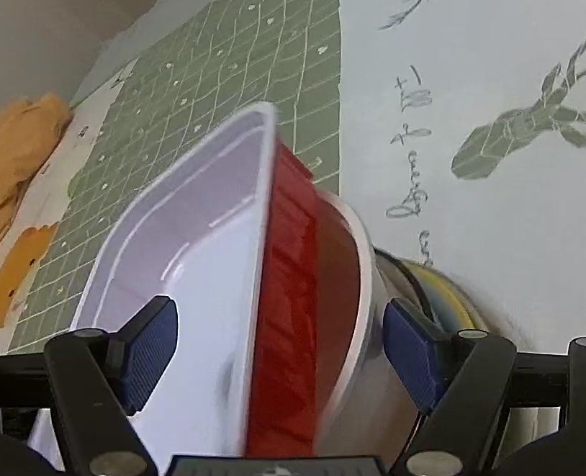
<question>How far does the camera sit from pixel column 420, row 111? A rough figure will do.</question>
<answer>0.40 m</answer>
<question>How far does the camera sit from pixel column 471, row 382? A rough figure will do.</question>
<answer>0.08 m</answer>
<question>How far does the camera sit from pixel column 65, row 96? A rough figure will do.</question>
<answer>1.56 m</answer>
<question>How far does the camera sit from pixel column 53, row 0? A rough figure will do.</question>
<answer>1.58 m</answer>
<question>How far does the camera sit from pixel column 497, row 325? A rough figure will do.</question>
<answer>0.26 m</answer>
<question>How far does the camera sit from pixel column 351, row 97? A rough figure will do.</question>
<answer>0.47 m</answer>
